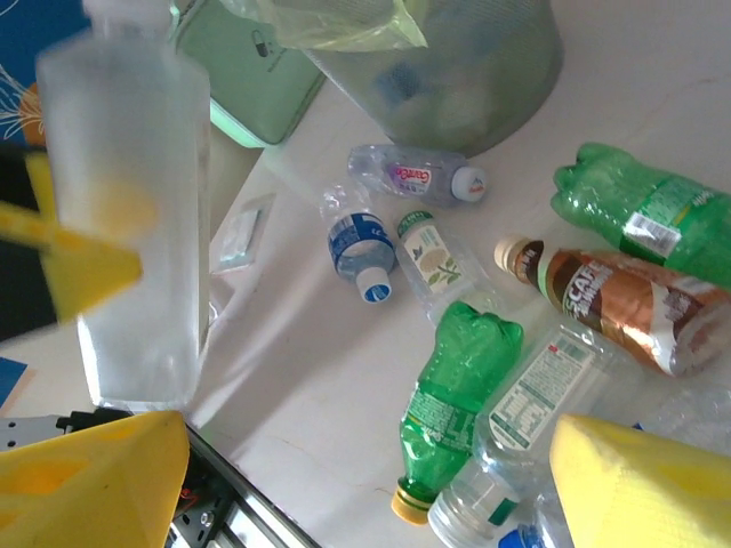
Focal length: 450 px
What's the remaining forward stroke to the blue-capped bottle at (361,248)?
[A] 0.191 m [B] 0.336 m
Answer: [B] 0.336 m
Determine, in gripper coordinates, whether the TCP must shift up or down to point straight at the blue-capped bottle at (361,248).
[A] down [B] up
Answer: [A] down
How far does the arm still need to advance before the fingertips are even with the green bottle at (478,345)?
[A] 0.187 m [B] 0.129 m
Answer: [A] 0.187 m
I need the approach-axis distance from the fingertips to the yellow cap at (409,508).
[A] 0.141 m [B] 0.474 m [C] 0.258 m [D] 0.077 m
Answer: [A] 0.141 m
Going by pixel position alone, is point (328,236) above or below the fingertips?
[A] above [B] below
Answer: [A] above
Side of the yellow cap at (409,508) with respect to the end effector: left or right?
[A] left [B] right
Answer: [B] right
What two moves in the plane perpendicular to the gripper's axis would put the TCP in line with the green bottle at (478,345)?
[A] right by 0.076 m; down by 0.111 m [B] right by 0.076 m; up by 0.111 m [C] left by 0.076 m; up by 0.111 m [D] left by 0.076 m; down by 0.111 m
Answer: [A] right by 0.076 m; down by 0.111 m
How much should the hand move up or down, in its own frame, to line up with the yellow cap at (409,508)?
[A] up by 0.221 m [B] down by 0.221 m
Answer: [B] down by 0.221 m
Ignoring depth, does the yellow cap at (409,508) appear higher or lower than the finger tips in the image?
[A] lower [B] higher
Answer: [A] lower
